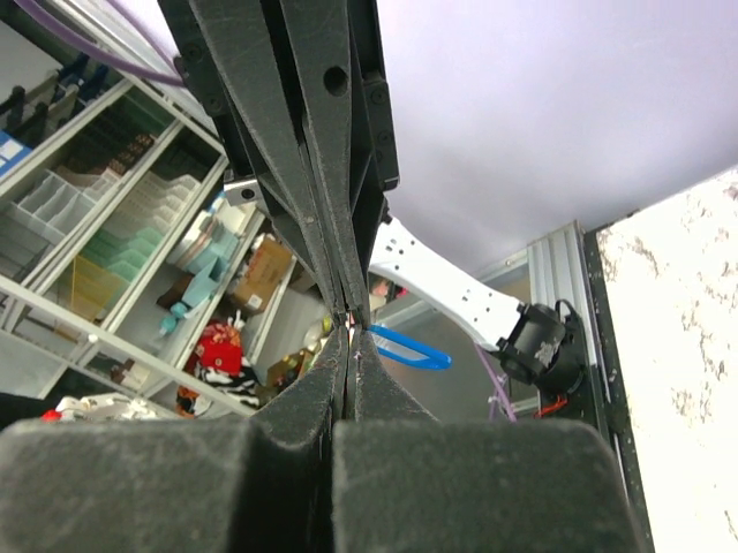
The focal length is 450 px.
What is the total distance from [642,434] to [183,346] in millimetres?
1929

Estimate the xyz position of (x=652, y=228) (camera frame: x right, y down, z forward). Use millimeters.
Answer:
(404, -73, 647)

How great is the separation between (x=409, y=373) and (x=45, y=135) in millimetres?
2278

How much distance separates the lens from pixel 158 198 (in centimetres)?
243.2

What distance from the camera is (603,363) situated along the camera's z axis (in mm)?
587

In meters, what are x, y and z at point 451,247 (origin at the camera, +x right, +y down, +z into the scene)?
(0.153, -0.062, 0.877)

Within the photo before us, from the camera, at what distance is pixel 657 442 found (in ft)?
1.582

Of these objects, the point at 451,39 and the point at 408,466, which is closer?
the point at 408,466

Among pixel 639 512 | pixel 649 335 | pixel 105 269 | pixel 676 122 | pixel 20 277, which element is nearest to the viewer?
pixel 639 512

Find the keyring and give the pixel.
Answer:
(409,346)

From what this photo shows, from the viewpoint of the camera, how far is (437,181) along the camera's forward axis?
0.768 metres

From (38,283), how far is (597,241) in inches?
76.79

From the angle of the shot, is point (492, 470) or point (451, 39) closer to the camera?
point (492, 470)

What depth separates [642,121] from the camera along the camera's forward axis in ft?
2.047

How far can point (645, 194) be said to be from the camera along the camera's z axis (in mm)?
707

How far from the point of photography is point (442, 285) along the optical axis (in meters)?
0.531

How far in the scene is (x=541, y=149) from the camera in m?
0.686

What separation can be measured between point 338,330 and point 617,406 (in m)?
0.516
